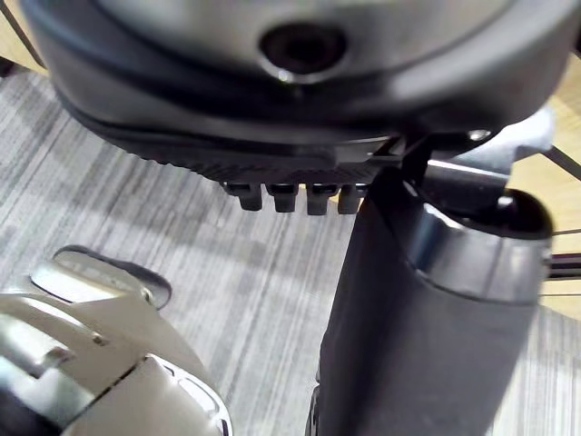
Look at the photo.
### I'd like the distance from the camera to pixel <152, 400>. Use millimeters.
149

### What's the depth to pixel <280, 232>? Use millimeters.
617

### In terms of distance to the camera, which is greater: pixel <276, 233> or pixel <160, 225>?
pixel <276, 233>

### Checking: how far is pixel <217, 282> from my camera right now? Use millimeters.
560

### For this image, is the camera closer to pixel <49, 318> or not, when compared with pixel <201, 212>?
yep

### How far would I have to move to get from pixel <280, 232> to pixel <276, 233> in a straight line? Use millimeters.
11

